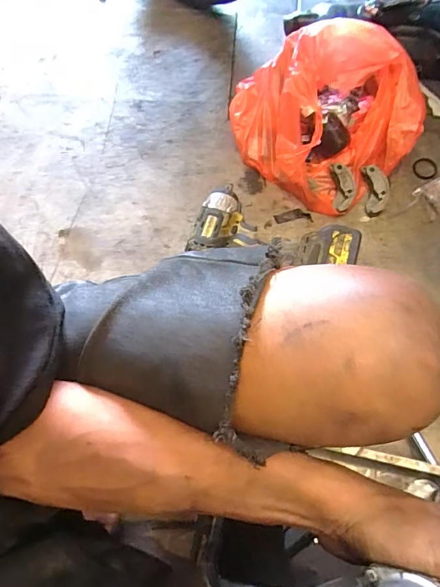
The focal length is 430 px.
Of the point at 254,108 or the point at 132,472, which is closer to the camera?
the point at 132,472

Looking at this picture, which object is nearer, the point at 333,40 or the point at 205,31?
the point at 333,40

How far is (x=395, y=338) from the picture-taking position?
235 mm

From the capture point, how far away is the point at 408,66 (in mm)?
735

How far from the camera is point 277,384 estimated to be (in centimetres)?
25.0

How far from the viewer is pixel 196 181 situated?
0.783 meters

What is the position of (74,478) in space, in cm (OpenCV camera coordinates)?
(-9.3, 11.8, 27.5)

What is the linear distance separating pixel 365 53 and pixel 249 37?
11.35 inches

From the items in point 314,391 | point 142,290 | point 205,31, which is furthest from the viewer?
point 205,31

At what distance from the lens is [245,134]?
2.560ft

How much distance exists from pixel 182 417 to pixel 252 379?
0.063 meters

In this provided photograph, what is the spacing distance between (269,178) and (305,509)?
24.00 inches

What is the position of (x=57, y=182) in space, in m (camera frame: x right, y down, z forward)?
(-0.297, -0.203, 0.786)

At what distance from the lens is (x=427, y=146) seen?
2.624 feet

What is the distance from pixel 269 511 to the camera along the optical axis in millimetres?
279

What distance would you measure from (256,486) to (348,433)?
0.229 feet

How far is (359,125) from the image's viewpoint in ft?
2.530

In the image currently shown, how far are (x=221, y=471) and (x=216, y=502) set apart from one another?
22mm

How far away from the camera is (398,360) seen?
233mm

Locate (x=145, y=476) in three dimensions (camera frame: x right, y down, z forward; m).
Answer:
(-0.047, 0.117, 0.276)

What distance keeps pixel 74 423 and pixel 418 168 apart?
29.55 inches

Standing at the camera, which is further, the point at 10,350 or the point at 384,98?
the point at 384,98

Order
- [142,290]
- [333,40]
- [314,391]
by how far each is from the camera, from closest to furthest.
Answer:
[314,391]
[142,290]
[333,40]
